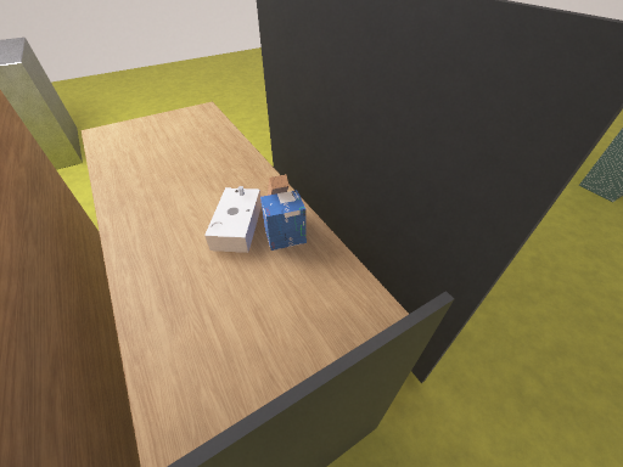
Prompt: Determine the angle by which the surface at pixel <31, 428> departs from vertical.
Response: 0 degrees

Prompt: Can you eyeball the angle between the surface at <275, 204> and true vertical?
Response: 90 degrees

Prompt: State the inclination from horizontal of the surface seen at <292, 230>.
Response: 90 degrees

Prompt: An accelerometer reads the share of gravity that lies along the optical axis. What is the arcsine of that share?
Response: 46 degrees

